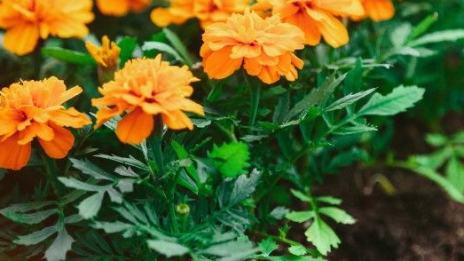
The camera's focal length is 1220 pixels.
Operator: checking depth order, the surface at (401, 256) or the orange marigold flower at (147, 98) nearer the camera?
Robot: orange marigold flower at (147, 98)
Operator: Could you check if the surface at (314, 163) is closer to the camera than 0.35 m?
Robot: No
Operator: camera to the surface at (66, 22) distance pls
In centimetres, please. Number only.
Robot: 59.5
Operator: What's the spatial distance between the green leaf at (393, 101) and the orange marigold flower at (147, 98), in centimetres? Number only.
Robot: 12.9
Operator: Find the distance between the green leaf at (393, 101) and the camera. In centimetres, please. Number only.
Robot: 57.1
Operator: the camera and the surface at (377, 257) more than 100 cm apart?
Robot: No
